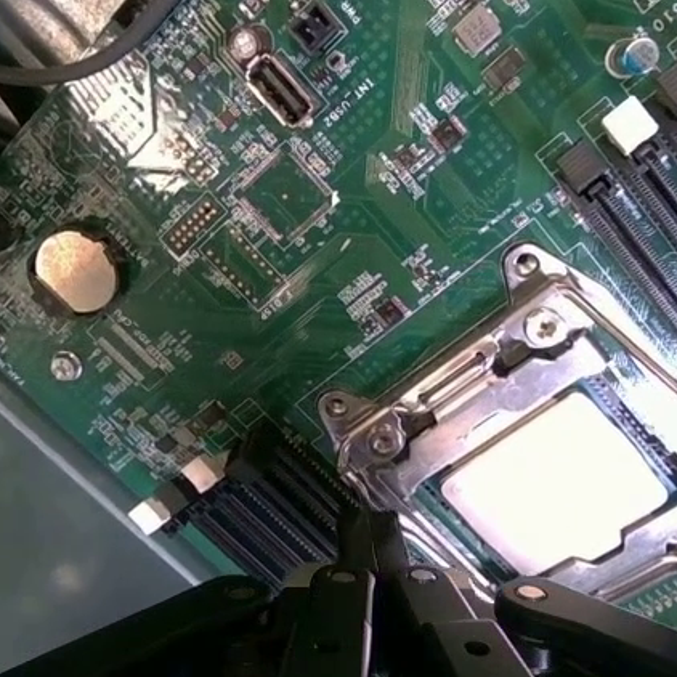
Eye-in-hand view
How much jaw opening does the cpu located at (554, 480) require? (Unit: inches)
1.7
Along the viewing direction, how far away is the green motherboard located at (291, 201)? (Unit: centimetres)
14.1
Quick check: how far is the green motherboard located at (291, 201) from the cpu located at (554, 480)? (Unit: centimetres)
9.1
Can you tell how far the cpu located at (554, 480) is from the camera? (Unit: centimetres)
15.1
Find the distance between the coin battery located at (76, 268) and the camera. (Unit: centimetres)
14.8
